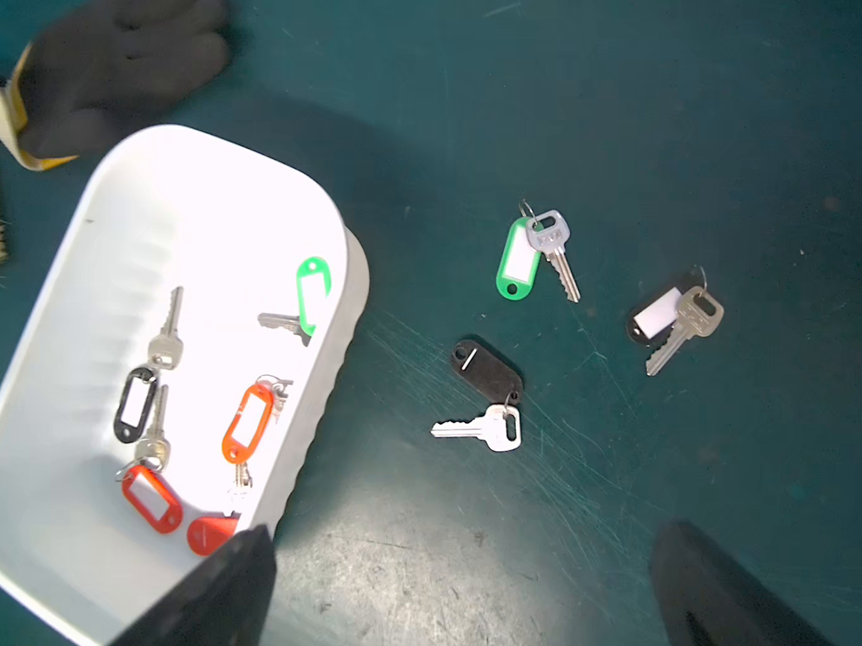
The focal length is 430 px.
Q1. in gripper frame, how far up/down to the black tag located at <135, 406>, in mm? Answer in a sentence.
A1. In the gripper's own frame, the vertical correction needed to align with the black tag located at <135, 406> is 86 millimetres down.

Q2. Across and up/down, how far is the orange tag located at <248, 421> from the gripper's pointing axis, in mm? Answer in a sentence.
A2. The gripper should go 140 millimetres left and 88 millimetres down.

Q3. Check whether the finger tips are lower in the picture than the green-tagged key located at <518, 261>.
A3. Yes.

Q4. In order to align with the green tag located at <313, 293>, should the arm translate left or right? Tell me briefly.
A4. Should be left.

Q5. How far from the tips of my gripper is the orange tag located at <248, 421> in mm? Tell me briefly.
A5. 227 millimetres in a straight line.

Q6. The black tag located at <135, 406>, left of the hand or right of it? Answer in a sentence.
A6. Pretty sure it's left.

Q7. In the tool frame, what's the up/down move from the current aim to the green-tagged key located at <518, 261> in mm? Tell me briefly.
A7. Just 3 millimetres up.

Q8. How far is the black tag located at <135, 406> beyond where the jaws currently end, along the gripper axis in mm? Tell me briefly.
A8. 167 millimetres more.

